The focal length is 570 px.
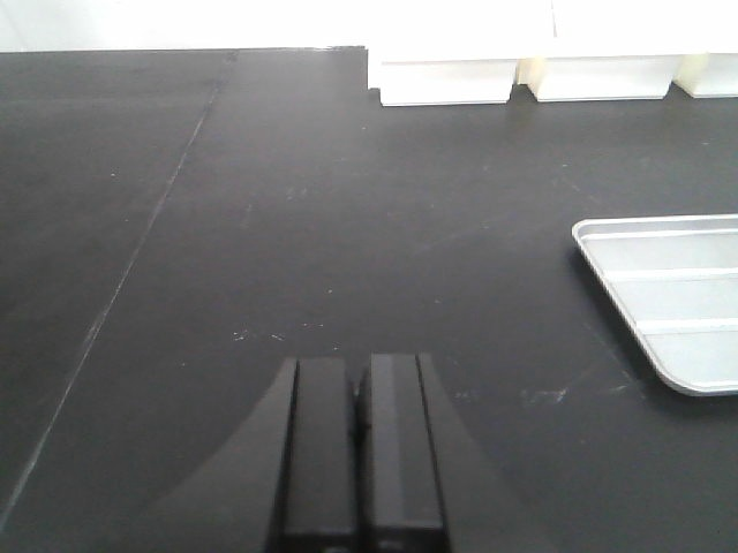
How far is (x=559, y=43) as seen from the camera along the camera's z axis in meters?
0.540

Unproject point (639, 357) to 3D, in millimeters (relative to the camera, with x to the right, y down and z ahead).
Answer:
(150, 56, 303)

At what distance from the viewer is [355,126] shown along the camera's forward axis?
540 millimetres

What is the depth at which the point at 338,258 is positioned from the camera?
37.5cm

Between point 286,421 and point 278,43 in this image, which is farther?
point 278,43

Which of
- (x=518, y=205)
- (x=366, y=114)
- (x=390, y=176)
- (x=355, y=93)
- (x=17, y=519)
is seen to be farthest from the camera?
(x=355, y=93)

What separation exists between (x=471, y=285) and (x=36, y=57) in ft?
2.154

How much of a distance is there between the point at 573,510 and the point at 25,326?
0.991 feet

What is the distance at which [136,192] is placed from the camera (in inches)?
17.64

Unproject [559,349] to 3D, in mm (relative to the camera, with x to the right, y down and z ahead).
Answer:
(110, 53, 308)

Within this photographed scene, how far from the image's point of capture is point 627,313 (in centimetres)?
32.0

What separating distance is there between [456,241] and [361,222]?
2.69 inches

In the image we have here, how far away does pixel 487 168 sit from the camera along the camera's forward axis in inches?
18.45

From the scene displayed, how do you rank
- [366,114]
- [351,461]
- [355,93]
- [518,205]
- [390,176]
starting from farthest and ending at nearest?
1. [355,93]
2. [366,114]
3. [390,176]
4. [518,205]
5. [351,461]

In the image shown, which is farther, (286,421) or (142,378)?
(142,378)

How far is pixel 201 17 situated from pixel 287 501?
0.766m

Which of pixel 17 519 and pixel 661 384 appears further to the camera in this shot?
pixel 661 384

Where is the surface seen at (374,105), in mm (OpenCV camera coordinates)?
(18, -149, 578)

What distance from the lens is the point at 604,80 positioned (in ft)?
1.854

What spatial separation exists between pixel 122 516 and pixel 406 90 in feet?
1.469

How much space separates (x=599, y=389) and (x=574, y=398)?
0.014 metres

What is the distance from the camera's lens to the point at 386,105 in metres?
0.577

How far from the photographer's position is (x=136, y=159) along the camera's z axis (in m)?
0.494
